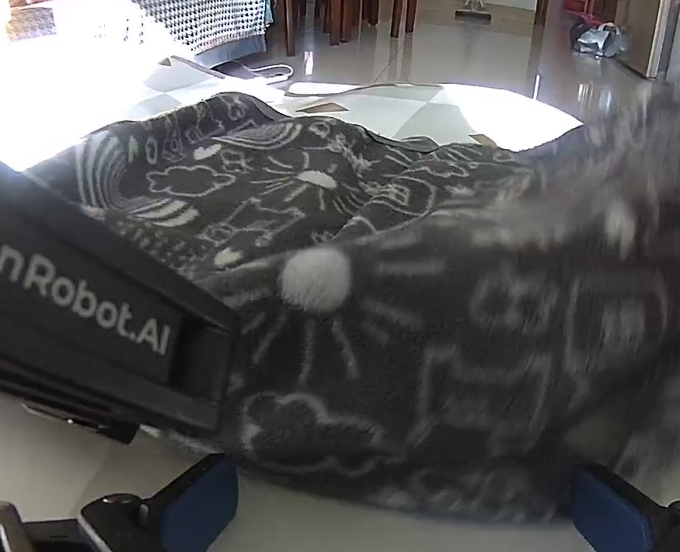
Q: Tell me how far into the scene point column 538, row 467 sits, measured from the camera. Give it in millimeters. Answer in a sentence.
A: The estimated depth of point column 538, row 467 from the camera is 127 mm.
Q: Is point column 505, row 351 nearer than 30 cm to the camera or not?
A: Yes.
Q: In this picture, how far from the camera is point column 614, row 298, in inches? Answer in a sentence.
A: The estimated depth of point column 614, row 298 from the camera is 4.6 in.
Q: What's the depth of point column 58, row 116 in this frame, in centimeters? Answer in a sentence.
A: From the viewpoint of this photo, point column 58, row 116 is 49.7 cm away.
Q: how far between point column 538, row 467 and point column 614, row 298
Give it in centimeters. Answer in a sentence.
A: Between point column 538, row 467 and point column 614, row 298, the distance is 4.4 cm.
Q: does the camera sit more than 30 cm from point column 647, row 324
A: No.
